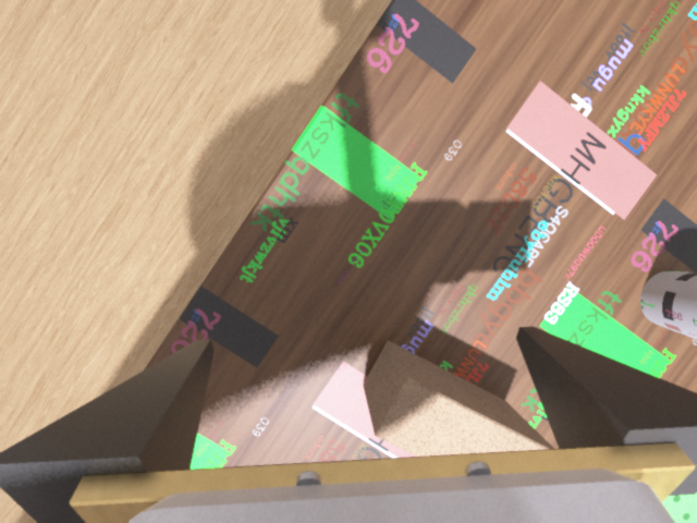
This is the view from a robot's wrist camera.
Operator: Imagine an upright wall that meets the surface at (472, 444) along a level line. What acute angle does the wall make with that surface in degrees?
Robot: 90°
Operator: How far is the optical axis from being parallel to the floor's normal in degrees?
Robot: 7°
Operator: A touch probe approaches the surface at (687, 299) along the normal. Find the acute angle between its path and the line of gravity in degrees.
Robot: 88°
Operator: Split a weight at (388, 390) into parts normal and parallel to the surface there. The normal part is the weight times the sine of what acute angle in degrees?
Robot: 0°
